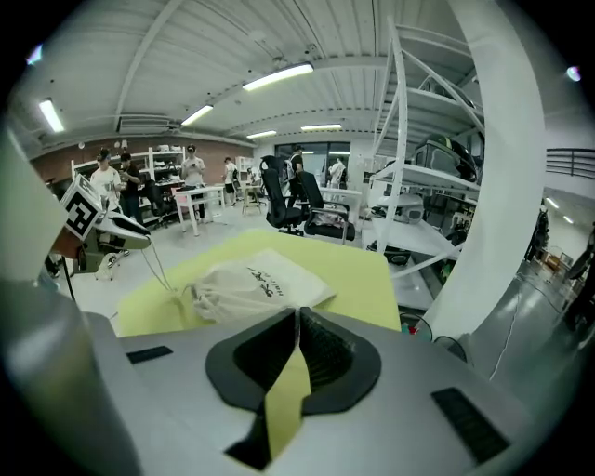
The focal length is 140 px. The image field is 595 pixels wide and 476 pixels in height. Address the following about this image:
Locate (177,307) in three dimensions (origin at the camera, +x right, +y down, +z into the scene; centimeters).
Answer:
(-26.8, 14.9, 23.3)

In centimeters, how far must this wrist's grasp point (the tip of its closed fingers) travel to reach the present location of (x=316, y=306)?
19.6

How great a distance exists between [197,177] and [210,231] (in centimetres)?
114.3

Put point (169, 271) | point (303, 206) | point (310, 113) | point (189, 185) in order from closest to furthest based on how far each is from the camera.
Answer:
point (169, 271)
point (303, 206)
point (189, 185)
point (310, 113)

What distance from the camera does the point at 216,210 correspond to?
12.467ft

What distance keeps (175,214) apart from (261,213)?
2.50m

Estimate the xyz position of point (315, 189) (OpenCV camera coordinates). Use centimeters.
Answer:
(18.1, -55.6, 148.8)

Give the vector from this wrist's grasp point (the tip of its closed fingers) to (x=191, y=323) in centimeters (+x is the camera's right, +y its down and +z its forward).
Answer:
(-20.0, 10.9, 10.0)

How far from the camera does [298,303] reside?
0.878ft

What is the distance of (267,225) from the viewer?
9.120 ft

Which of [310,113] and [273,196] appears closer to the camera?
[273,196]

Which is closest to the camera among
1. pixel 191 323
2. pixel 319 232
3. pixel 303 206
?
pixel 191 323

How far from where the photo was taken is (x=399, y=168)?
0.53 m

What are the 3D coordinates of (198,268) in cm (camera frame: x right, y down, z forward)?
(-30.3, 8.6, 36.7)

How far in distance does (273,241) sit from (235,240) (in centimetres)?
16.1

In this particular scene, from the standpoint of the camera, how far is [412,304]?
30.65 inches

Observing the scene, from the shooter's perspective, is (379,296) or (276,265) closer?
(379,296)

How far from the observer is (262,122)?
365.6 centimetres

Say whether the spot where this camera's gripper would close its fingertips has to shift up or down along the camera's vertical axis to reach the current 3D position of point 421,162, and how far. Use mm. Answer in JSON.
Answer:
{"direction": "up", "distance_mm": 514}

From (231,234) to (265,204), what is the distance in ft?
8.47

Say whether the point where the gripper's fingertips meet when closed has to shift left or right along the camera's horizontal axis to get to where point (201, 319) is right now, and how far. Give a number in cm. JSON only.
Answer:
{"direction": "left", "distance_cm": 18.4}

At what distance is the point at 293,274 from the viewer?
0.35 metres

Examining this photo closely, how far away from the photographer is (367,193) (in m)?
4.59

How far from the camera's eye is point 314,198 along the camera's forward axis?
54.70 inches

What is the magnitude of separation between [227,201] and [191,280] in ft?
16.62

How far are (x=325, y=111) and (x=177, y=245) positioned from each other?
4.63 m

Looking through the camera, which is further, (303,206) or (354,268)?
(303,206)
